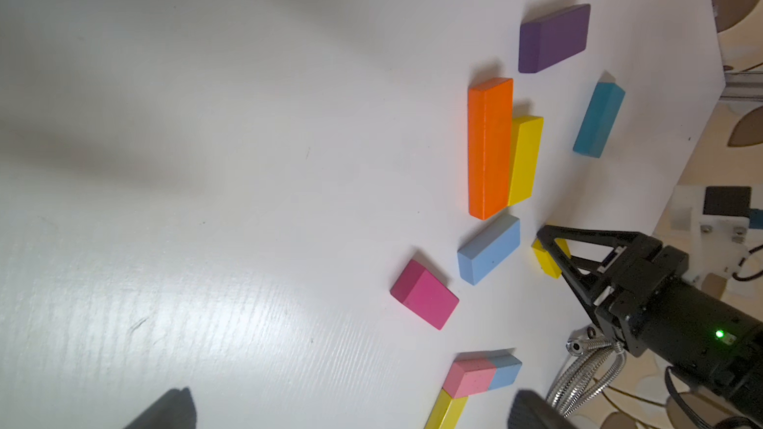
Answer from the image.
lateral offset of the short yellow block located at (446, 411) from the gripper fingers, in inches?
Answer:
3.6 inches to the right.
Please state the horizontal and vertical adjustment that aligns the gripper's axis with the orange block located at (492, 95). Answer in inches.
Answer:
3.5 inches to the right; 2.4 inches up.
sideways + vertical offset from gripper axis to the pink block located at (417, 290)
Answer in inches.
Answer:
1.8 inches to the right; 2.2 inches down.
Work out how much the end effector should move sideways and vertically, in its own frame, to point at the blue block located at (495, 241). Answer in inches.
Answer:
4.5 inches to the right; 1.8 inches down.
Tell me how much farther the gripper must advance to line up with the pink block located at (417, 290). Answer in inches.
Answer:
4.8 inches.
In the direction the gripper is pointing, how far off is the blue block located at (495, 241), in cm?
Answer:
16.5 centimeters.
